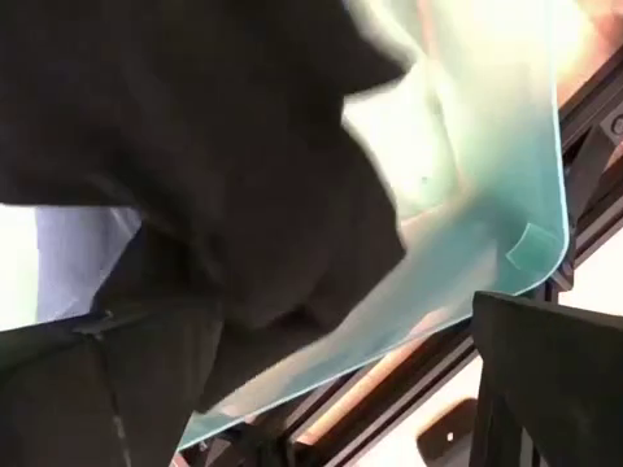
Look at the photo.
Nudging the green tray near (x=502, y=222) so it sits further from the image's vertical centre line means moving it which way, left or right?

right

Would the horizontal pixel coordinate of the centre be smaller than that of the green tray near (x=502, y=222)?

yes

